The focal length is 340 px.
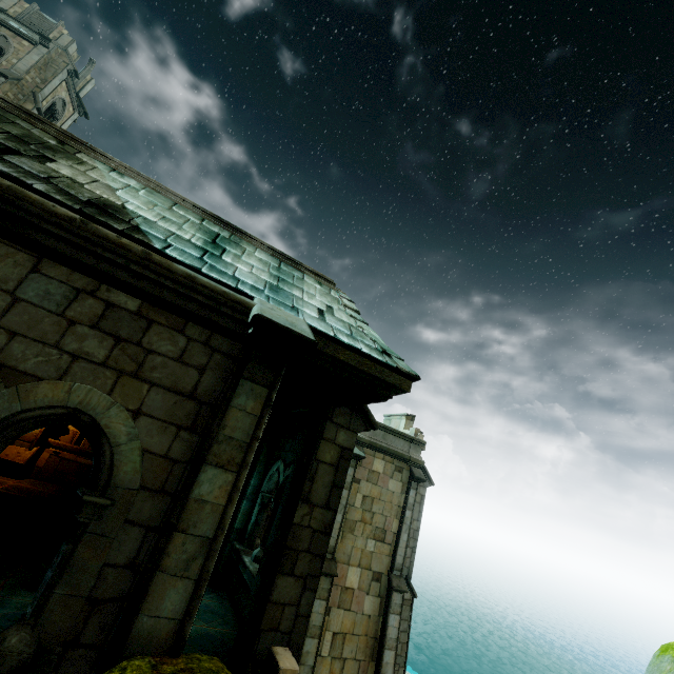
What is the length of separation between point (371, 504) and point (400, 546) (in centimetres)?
237

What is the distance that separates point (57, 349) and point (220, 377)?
57.0 inches

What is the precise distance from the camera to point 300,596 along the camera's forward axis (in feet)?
17.7

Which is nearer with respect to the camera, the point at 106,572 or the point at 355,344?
the point at 106,572

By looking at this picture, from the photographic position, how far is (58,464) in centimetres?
1187

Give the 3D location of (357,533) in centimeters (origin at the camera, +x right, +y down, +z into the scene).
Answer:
(92, 882, 1514)

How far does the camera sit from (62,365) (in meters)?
3.06

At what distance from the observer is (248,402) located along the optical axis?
11.6 feet

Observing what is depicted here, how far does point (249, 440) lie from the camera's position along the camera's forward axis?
3461 mm

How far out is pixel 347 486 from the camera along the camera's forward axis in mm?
15258

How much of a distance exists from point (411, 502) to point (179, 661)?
51.3 feet

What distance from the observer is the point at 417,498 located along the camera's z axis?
16875 millimetres

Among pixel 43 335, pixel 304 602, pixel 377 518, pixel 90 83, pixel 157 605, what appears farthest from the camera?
pixel 90 83

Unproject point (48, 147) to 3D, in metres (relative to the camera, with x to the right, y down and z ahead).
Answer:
(-3.66, -2.40, 4.28)

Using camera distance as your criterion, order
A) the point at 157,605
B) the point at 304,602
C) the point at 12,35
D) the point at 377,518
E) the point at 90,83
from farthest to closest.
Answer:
the point at 90,83, the point at 12,35, the point at 377,518, the point at 304,602, the point at 157,605

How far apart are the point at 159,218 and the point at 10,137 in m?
1.76

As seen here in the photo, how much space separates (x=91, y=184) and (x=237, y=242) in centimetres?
188

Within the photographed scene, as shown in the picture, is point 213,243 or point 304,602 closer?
point 213,243

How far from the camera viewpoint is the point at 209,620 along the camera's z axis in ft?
20.2

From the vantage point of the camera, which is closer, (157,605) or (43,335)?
(157,605)

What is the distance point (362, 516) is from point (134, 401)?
14707mm

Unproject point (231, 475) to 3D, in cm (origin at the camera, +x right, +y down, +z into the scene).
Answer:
(-104, 136, 331)

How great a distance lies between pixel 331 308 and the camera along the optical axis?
540 cm
